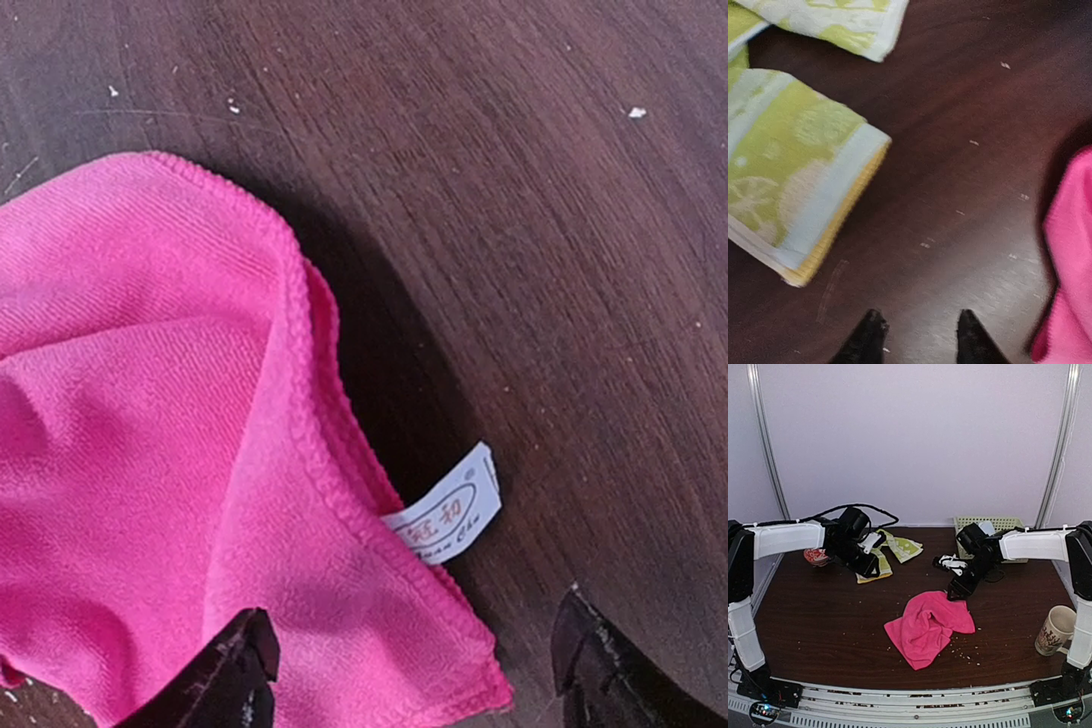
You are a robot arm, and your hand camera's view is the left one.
* **the white label at (446,516) horizontal offset from tool tip:** 7 millimeters to the right.
* **Own-frame vertical end effector shift toward the white label at (446,516):** Up.
* **fingers to the white label at (446,516) forward along the gripper's axis:** 26 millimeters.
